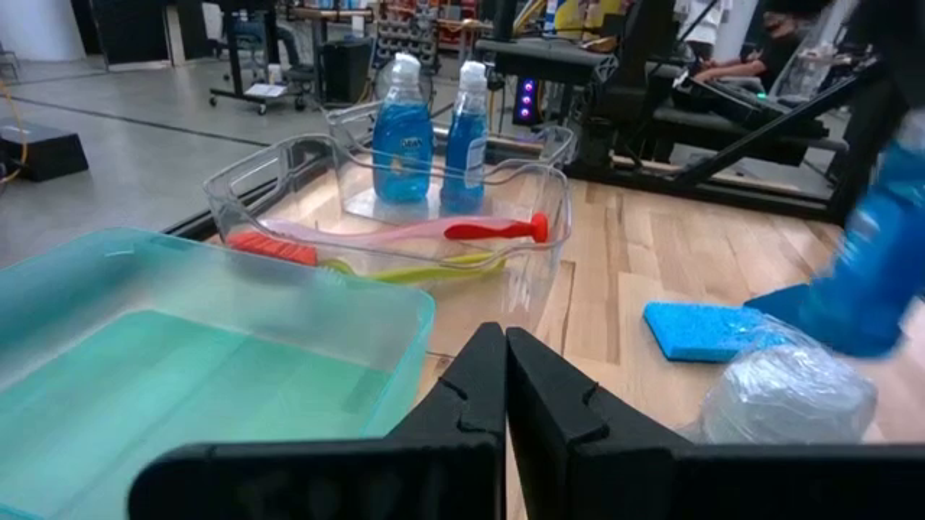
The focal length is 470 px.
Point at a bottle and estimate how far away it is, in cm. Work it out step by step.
Pixel: (402, 132)
Edges: (375, 128), (432, 128)
Size in the image = 432 − 375 = 57 px
Real size ≈ 6.8 cm
Distance = focal length × real size / size in the image = 470 × 6.8 / 57 = 56.1 cm
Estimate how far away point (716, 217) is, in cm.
62.5
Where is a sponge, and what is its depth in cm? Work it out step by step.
Pixel: (701, 331)
Edges: (653, 330), (752, 335)
Size in the image = √((752 − 653)² + (335 − 330)²) = 99 px
Real size ≈ 8.0 cm
Distance = focal length × real size / size in the image = 470 × 8.0 / 99 = 38.0 cm
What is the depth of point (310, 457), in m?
0.035
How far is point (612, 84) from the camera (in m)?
0.662
